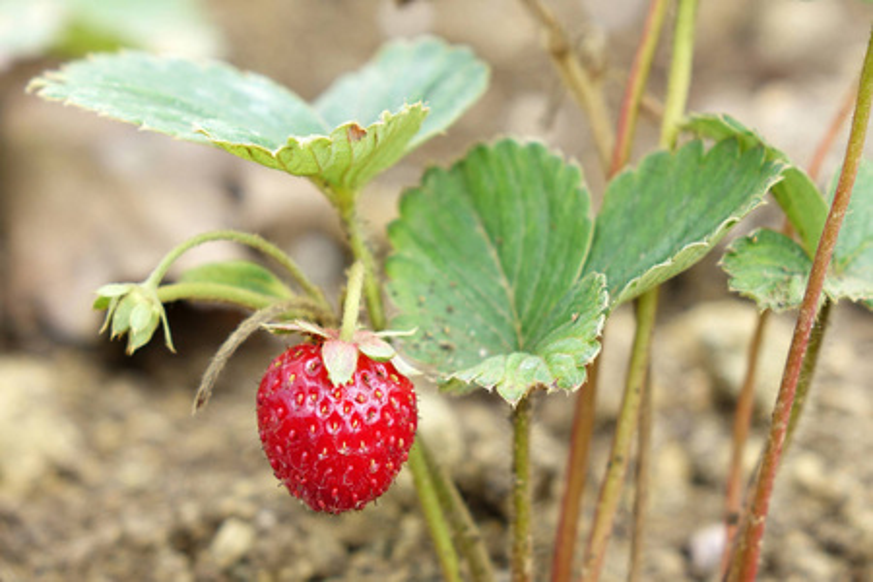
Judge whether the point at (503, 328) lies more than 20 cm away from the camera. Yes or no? Yes
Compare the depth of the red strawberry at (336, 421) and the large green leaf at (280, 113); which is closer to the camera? The red strawberry
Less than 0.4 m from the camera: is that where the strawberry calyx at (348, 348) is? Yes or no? Yes
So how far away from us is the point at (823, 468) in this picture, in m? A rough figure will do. 0.34 m
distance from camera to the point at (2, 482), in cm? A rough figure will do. 34 cm
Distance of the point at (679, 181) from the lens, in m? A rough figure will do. 0.25 m
